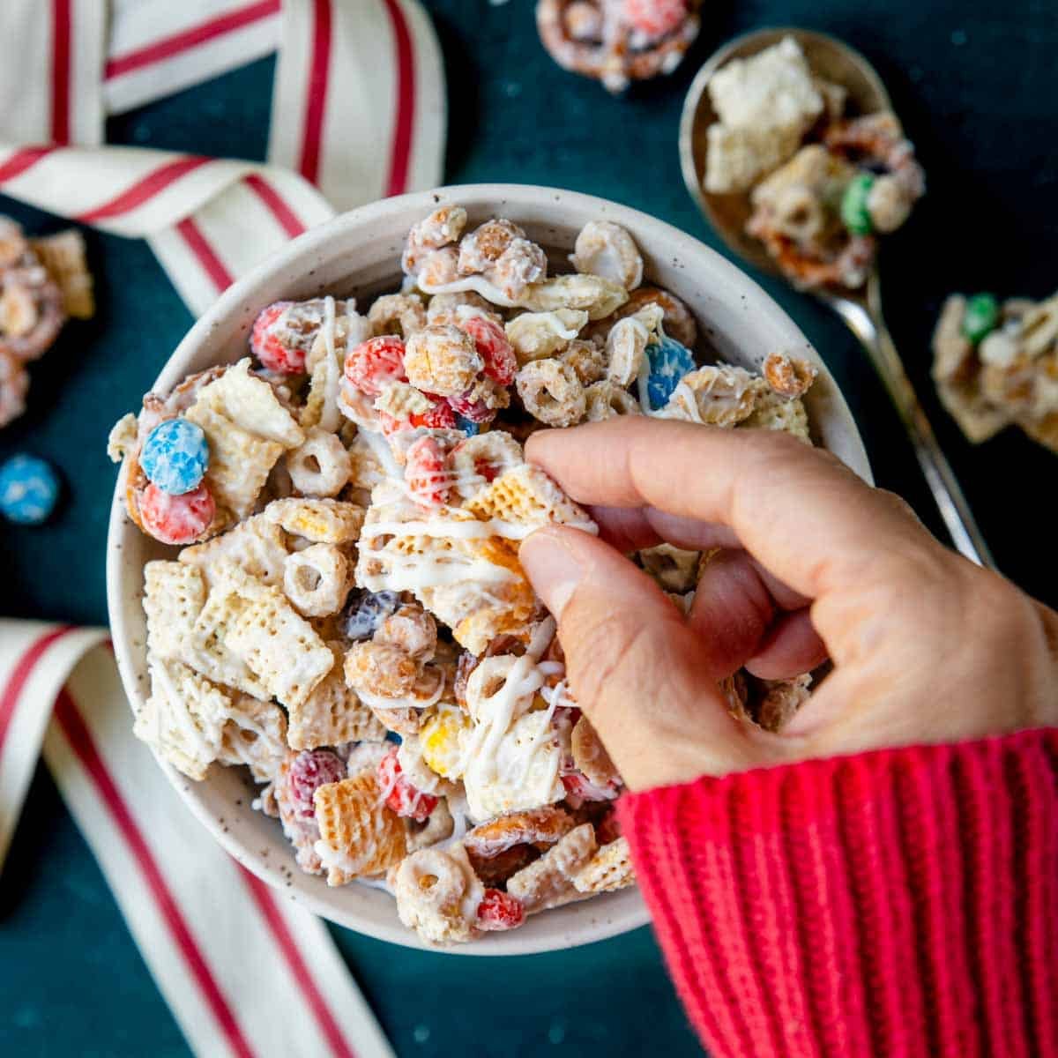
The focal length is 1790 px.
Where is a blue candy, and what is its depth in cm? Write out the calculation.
Pixel: (175, 456)
Opposite edges: (171, 495), (179, 419)
Apparent size = sqrt((179 - 171)^2 + (495 - 419)^2) = 76 px
Real size: about 1.4 cm
Depth = focal length * real size / apparent size = 1790 * 1.4 / 76 = 33.0 cm
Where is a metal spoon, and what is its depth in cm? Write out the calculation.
Pixel: (845, 300)
Opposite edges: (730, 46), (975, 562)
Apparent size = sqrt((975 - 730)^2 + (562 - 46)^2) = 571 px
Real size: about 13.6 cm
Depth = focal length * real size / apparent size = 1790 * 13.6 / 571 = 42.6 cm
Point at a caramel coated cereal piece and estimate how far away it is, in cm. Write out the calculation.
Pixel: (356, 830)
Opposite edges: (347, 778), (365, 875)
Apparent size = sqrt((365 - 347)^2 + (875 - 778)^2) = 99 px
Real size: about 1.8 cm
Depth = focal length * real size / apparent size = 1790 * 1.8 / 99 = 32.5 cm
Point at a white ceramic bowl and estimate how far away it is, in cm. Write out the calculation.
Pixel: (366, 274)
Opposite edges: (260, 872), (577, 195)
Apparent size = sqrt((577 - 260)^2 + (872 - 195)^2) = 748 px
Real size: about 14.3 cm
Depth = focal length * real size / apparent size = 1790 * 14.3 / 748 = 34.2 cm
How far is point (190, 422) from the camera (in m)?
0.331
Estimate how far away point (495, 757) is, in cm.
32.1
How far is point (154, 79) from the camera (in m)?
0.437
